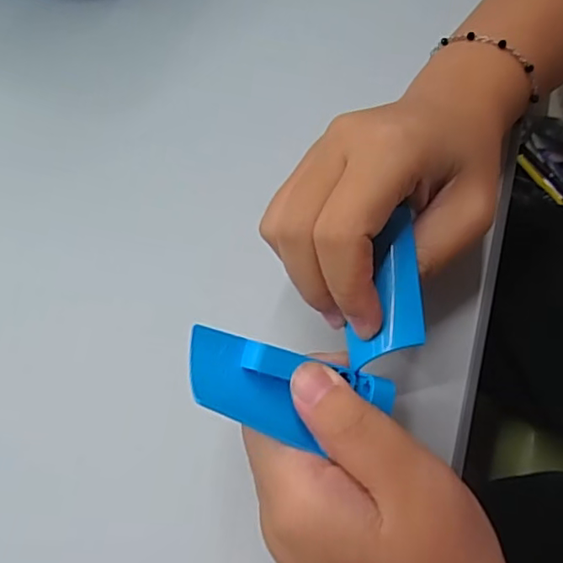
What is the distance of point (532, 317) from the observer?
0.439m

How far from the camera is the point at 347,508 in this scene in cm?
18.3

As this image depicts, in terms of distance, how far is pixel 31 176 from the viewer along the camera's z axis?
1.689ft

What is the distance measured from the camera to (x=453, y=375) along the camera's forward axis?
0.838 ft

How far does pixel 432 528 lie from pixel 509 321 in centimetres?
29.9

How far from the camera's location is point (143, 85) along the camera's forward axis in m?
0.483

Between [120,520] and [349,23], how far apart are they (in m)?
0.490

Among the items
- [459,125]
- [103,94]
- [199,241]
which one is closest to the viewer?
[459,125]

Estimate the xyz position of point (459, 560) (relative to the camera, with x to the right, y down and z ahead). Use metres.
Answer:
(0.053, 0.079, 0.180)

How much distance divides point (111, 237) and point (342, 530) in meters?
0.442

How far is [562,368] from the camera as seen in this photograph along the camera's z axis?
422 mm

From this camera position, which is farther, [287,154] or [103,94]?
[287,154]

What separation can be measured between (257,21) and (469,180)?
0.297 metres

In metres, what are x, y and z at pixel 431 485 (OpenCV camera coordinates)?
(0.047, 0.060, 0.183)

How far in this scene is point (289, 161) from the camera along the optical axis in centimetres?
54.0

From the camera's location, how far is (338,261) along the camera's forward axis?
0.612ft

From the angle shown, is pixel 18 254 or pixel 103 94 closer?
pixel 103 94

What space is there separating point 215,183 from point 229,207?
30 millimetres

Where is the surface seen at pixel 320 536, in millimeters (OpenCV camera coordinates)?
(13, 71, 182)

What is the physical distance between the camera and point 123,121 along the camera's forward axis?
0.505 metres

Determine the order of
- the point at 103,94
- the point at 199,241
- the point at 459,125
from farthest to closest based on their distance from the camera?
1. the point at 199,241
2. the point at 103,94
3. the point at 459,125

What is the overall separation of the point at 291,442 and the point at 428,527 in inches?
1.84
